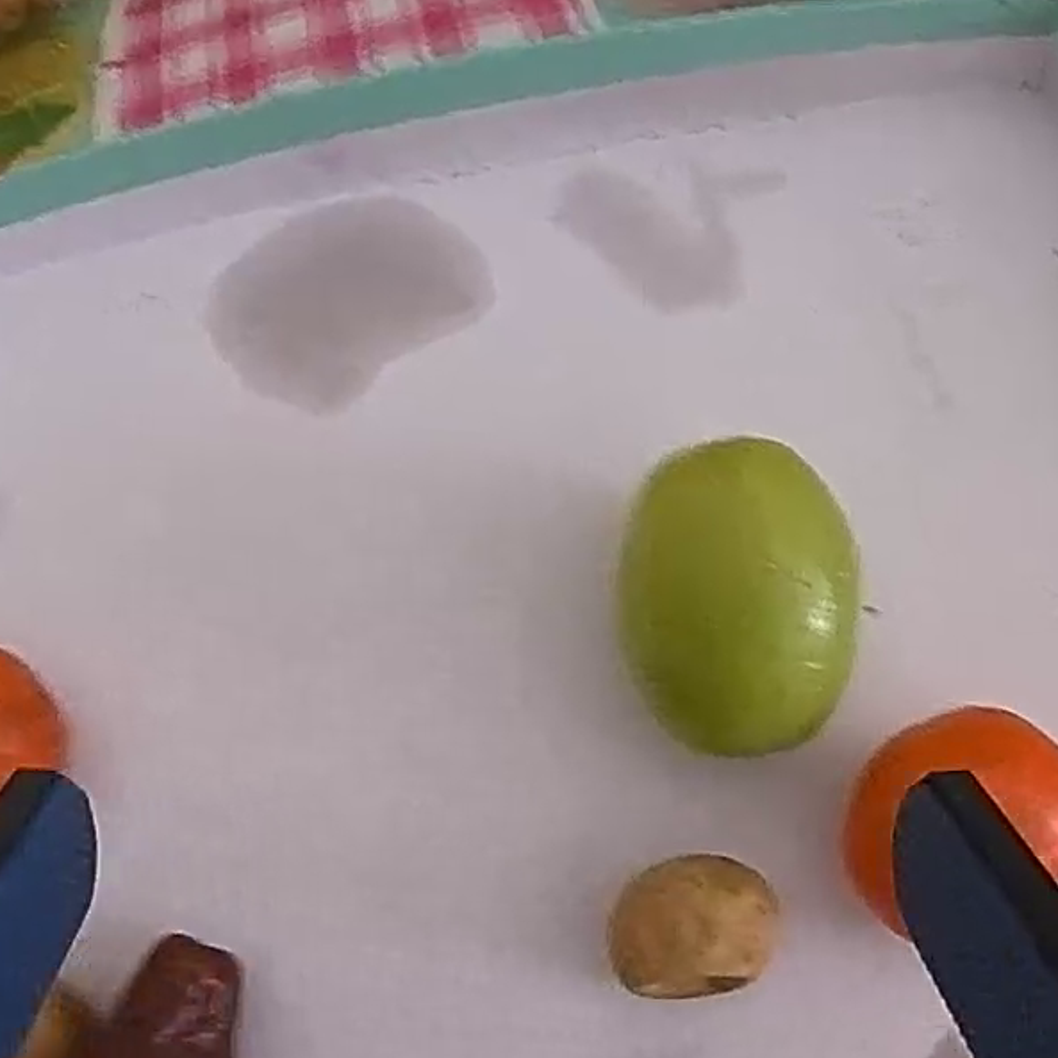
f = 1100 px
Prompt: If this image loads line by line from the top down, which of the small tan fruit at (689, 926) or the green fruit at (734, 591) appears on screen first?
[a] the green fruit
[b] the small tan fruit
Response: a

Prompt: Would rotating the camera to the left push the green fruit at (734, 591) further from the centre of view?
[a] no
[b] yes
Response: b

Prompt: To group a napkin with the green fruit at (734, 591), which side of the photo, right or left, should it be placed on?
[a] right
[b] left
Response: a

